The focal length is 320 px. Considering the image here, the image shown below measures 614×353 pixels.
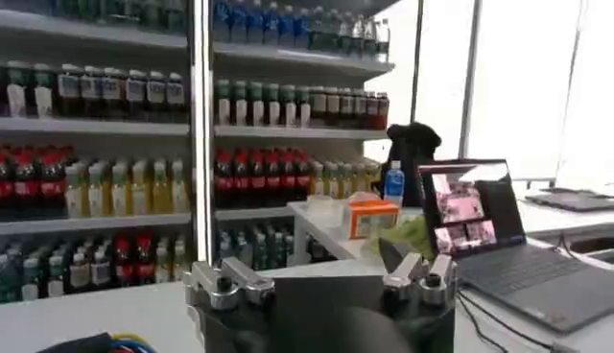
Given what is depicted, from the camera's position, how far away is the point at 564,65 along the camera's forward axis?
114.76 inches

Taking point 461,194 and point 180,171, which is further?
point 180,171

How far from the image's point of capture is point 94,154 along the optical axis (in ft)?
4.765

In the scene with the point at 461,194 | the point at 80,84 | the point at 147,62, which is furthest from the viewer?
the point at 147,62

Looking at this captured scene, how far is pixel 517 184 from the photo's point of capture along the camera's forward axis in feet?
9.604

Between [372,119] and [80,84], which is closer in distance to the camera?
[80,84]

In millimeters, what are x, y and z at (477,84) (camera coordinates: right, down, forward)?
(1354, -793, 2564)

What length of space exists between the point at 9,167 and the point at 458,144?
8.944ft

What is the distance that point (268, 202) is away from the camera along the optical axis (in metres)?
1.441

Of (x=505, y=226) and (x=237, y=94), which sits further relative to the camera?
(x=237, y=94)

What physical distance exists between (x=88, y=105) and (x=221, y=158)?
0.519 metres

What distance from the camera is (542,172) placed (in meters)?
3.034

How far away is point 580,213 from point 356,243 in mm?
1094

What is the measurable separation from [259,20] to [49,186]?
3.431 ft

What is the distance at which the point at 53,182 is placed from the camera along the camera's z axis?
1140 millimetres

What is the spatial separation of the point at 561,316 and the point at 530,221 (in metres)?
0.744

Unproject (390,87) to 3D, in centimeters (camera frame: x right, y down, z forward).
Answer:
(55.3, -65.4, 219.1)

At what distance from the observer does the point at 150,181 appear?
127.1 centimetres

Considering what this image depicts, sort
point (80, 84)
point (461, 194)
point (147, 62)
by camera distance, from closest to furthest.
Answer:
point (461, 194)
point (80, 84)
point (147, 62)

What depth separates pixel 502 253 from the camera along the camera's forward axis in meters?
0.770

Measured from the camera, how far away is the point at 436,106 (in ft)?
8.048

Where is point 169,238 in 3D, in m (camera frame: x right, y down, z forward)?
(-0.635, 0.250, 1.418)

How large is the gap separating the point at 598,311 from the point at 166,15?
1.544 metres
